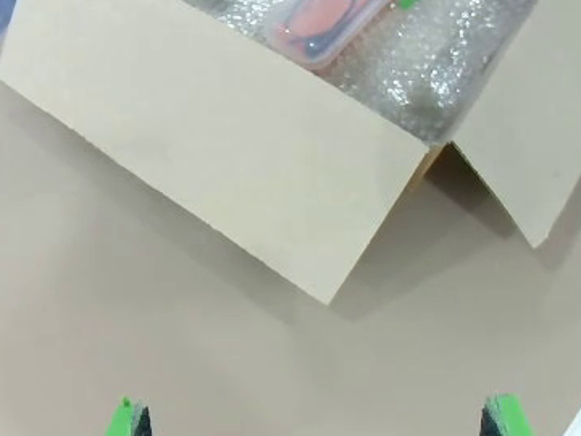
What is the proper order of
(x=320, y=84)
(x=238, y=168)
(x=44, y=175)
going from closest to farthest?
(x=320, y=84) → (x=238, y=168) → (x=44, y=175)

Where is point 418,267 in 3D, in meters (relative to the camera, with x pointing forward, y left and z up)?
(0.431, -0.096, -0.036)

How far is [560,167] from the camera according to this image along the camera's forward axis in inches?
15.31

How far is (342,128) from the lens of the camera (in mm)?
358

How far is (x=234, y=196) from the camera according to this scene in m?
0.401

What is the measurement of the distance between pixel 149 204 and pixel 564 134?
31.6 centimetres

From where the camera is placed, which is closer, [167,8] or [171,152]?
[167,8]

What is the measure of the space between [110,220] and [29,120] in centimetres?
12.3

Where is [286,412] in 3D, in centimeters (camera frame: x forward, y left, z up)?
(41.2, 0.3, -14.2)

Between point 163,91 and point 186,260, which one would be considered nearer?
point 163,91

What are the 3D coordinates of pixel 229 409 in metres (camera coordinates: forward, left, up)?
(0.414, 0.045, -0.141)

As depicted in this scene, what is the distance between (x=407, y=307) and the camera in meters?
0.425

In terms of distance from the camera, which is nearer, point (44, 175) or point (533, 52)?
point (533, 52)

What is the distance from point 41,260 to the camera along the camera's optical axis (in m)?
0.443

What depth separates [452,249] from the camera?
0.433 meters

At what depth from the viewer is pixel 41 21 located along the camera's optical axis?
41.9cm

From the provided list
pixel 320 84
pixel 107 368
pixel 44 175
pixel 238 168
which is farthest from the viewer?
pixel 44 175

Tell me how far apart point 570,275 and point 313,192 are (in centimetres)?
22.0

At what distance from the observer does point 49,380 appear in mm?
423

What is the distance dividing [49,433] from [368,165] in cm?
31.8

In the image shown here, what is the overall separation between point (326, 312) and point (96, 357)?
0.181m

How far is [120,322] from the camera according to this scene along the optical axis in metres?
0.431

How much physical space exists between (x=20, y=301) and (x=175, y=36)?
24.3 centimetres
